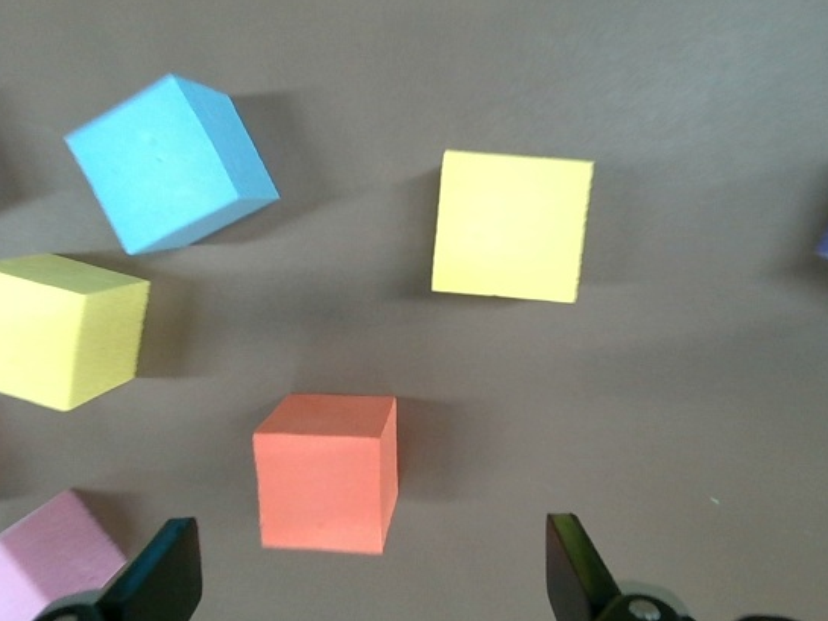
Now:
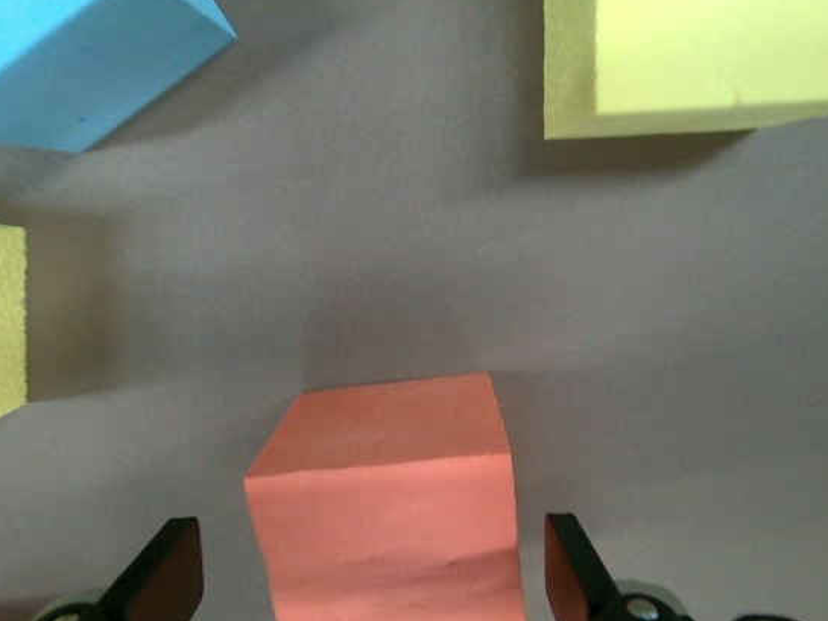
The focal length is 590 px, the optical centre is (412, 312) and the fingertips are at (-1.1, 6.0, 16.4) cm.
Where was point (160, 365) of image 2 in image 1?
[213, 367]
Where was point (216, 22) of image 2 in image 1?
[270, 198]
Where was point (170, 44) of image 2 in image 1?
[246, 209]
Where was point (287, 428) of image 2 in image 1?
[279, 411]
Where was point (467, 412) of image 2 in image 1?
[371, 415]
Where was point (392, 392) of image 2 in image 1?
[339, 400]
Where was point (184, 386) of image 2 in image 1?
[225, 380]
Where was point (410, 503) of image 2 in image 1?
[331, 457]
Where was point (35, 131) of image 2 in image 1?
[169, 244]
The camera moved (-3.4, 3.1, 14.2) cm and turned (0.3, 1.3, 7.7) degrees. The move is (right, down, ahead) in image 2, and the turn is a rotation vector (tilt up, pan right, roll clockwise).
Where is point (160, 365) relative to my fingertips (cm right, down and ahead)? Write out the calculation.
Match in image 1: (213, 367)
Lens distortion: small
Corrected for the turn = (213, 367) rotated by (-0.3, -1.3, -7.7) degrees = (207, 398)
Disparity in x = 207 - 160 = 47 px
Pixels from centre = 207 - 412 = -205 px
Depth = (focal length * move right - pixels from centre * move ahead) / disparity = (590 * (-3.4) - (-205) * 14.2) / 47 = (-2006 - (-2911)) / 47 = 905 / 47 = 19.3 cm
Right of the camera = (x - centre x) * depth / focal length = (160 - 412) * 19.3 / 590 = -8.2 cm
Down from the camera = (y - centre y) * depth / focal length = (365 - 312) * 19.3 / 590 = 1.7 cm
Offset = (right, down, depth) - fingertips = (-8.2, 1.7, 19.3) - (-1.1, 6.0, 16.4) = (-7.1, -4.3, 2.9) cm
Is that point where the fingertips would close? no
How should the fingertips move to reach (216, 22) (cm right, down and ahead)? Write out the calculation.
Match in image 1: (270, 198)
Lens distortion: small
Corrected for the turn = (270, 198) rotated by (-0.3, -1.3, -7.7) degrees = (242, 222)
Disparity in y = 222 - 22 = 200 px
Pixels from centre = 222 - 312 = -90 px
Depth = (focal length * move down - pixels from centre * move ahead) / disparity = (590 * 3.1 - (-90) * 14.2) / 200 = (1829 - (-1278)) / 200 = 3107 / 200 = 15.5 cm
Right of the camera = (x - centre x) * depth / focal length = (216 - 412) * 15.5 / 590 = -5.1 cm
Down from the camera = (y - centre y) * depth / focal length = (22 - 312) * 15.5 / 590 = -7.6 cm
Offset = (right, down, depth) - fingertips = (-5.1, -7.6, 15.5) - (-1.1, 6.0, 16.4) = (-4.0, -13.6, -0.9) cm
Is that point where the fingertips would close? no
